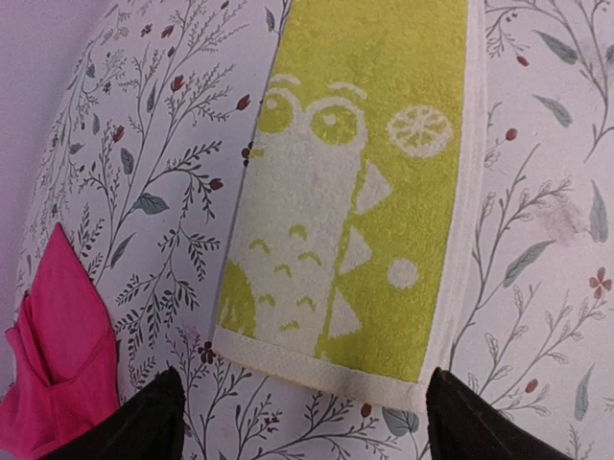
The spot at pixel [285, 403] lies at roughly seventeen centimetres from the camera.
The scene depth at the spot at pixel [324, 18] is eighteen centimetres.
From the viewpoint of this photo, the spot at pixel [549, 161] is thirteen centimetres away.
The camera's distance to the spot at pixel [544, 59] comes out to fourteen centimetres.
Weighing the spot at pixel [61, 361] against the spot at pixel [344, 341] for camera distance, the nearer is the spot at pixel [344, 341].
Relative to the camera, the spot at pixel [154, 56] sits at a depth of twenty-five centimetres.
